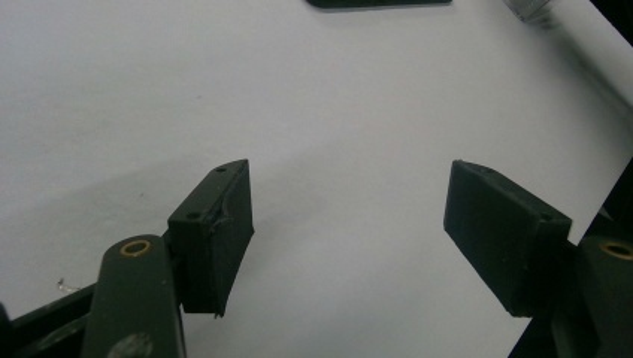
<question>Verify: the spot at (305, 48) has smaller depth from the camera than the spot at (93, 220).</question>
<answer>nope</answer>
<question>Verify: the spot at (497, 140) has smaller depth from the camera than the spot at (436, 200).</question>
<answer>nope</answer>
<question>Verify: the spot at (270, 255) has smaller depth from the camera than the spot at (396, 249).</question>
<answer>yep</answer>
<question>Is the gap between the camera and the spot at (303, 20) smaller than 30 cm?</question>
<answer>yep</answer>
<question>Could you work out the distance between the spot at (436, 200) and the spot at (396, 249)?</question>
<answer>roughly 4.5 cm</answer>
